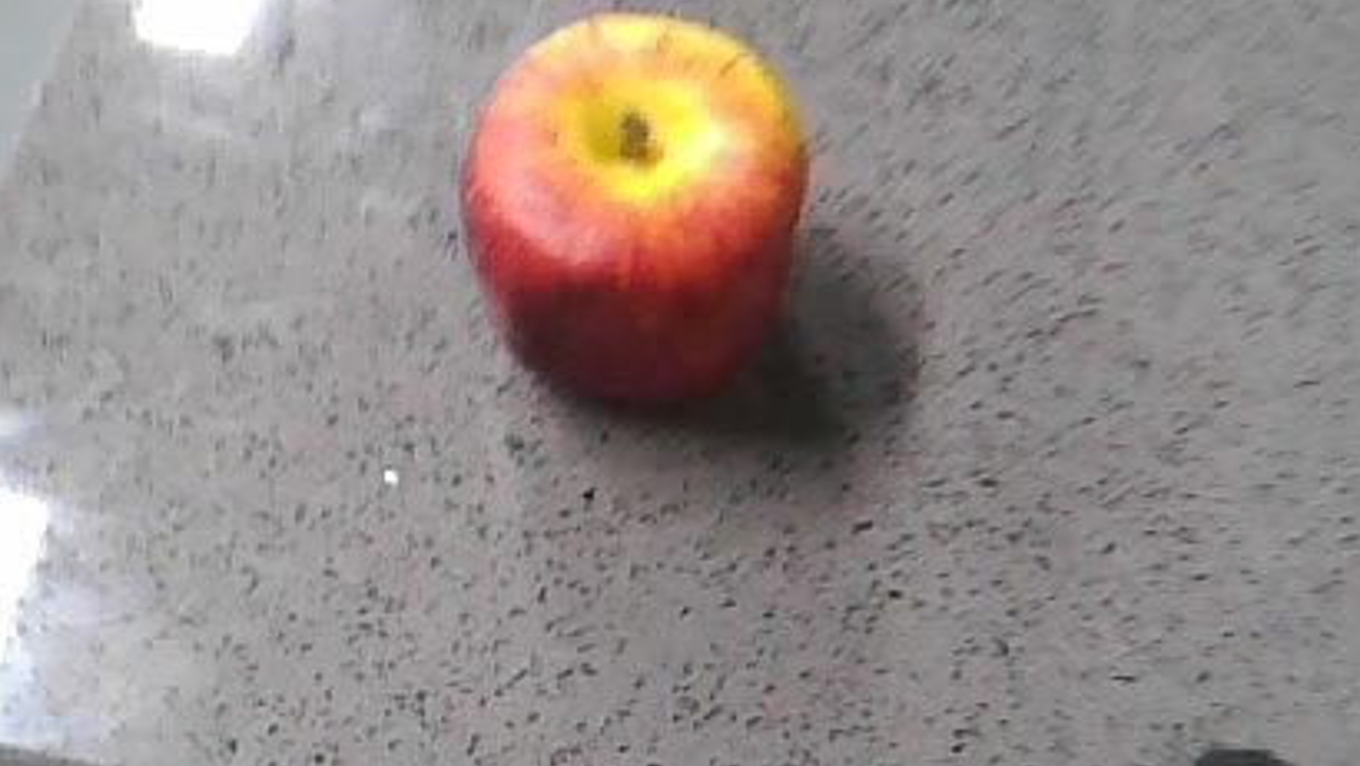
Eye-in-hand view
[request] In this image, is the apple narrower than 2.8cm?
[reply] nope
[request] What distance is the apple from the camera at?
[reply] Estimated at 30.4cm.
